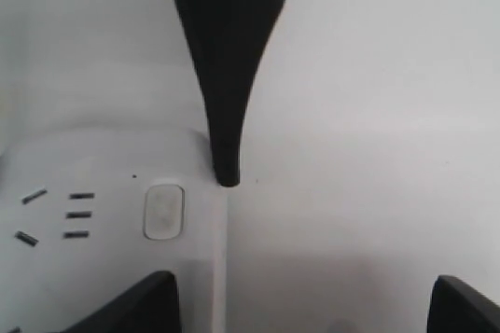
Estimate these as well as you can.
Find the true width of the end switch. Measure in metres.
0.011 m
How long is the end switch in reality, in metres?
0.016 m
